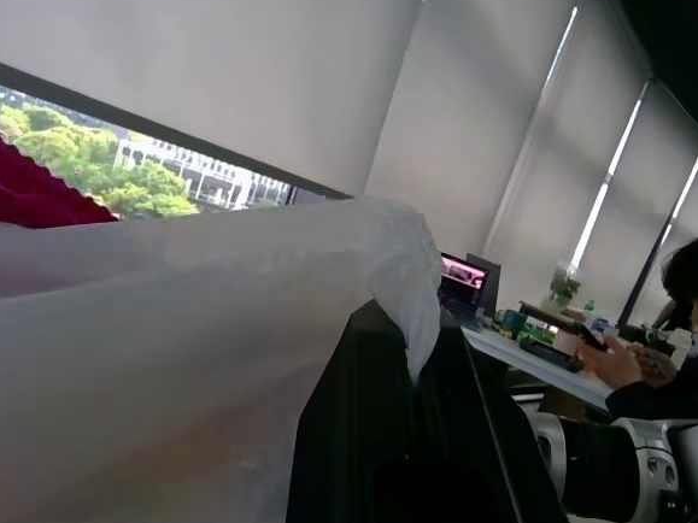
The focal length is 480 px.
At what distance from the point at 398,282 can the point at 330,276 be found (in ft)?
0.048

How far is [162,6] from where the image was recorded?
0.789 meters

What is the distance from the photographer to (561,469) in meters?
0.262

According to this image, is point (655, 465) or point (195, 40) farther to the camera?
point (195, 40)

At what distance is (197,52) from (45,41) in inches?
9.50

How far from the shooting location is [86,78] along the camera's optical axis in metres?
0.757

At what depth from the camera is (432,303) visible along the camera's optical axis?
80mm

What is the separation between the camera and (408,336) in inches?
2.89

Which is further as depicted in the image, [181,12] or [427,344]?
[181,12]

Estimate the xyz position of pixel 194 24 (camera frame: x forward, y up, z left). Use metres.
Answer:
(0.832, 0.412, 0.267)

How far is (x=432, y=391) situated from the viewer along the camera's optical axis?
0.066 metres

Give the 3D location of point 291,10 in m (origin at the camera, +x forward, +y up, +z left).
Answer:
(0.945, 0.495, 0.113)

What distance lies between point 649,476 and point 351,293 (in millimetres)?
261

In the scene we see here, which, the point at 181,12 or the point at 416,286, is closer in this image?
the point at 416,286

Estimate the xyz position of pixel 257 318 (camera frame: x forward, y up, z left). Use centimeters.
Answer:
(9.3, -1.1, 1.8)

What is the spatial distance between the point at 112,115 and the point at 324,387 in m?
0.922

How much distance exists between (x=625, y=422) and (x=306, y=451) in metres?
0.290

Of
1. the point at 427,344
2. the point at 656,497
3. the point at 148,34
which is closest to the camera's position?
the point at 427,344

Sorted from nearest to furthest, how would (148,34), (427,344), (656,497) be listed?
(427,344), (656,497), (148,34)

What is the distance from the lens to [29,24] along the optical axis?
67.5 centimetres

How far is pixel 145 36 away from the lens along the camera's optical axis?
30.90 inches

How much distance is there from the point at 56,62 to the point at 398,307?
32.92 inches

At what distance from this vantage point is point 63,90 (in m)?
0.761
